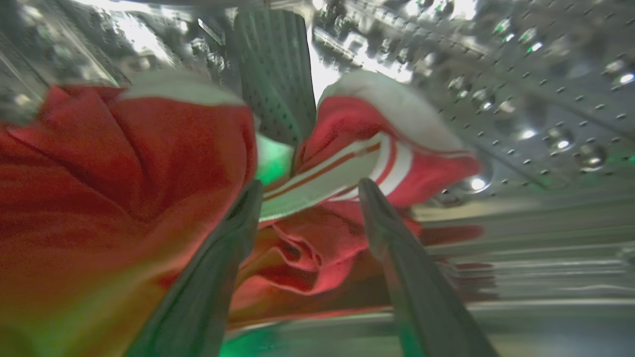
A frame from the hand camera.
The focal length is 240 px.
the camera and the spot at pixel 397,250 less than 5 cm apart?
No
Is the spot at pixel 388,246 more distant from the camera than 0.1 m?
No
